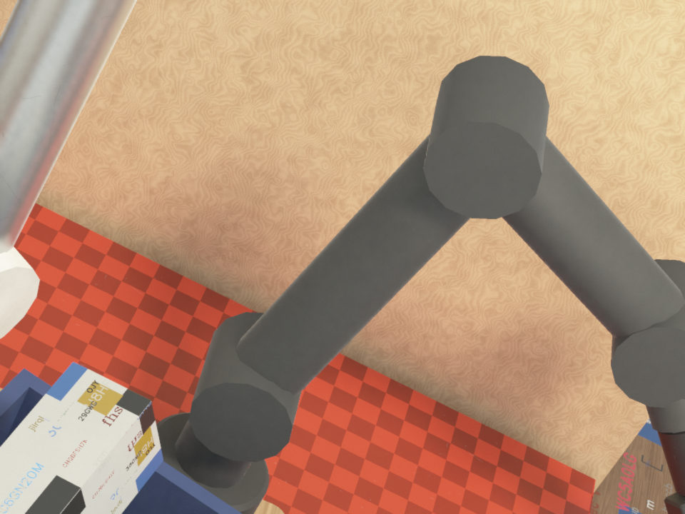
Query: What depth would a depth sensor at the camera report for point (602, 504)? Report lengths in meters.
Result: Around 3.27 m.
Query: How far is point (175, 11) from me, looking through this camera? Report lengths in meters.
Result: Roughly 1.63 m.
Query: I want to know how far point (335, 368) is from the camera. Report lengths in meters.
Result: Estimated at 1.76 m.
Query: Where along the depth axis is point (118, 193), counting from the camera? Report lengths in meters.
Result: About 1.75 m.
